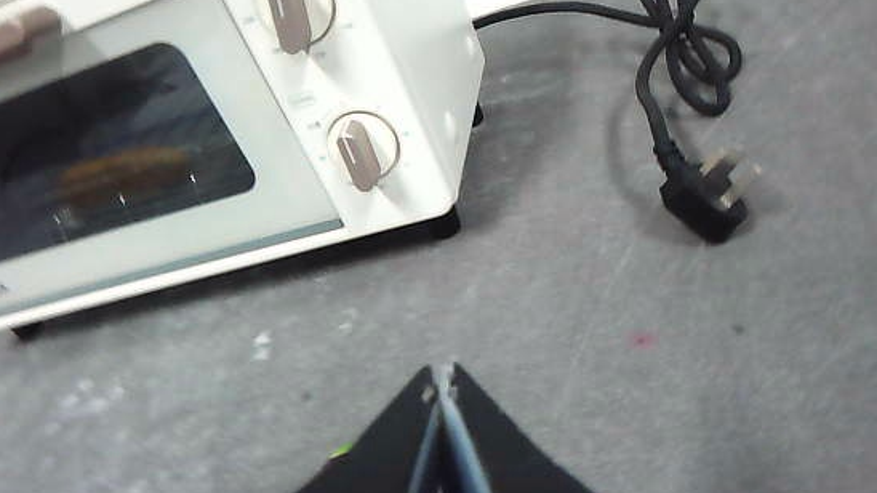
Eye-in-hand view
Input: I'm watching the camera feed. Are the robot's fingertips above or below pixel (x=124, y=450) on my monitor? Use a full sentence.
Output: In the 2D image, the robot's fingertips are above pixel (x=124, y=450).
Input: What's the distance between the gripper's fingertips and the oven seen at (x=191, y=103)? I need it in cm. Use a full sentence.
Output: The oven seen at (x=191, y=103) is located 27.5 cm from the end effector's fingertips.
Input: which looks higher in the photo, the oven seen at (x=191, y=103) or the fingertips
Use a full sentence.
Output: In the photo, the oven seen at (x=191, y=103) appears higher than the fingertips.
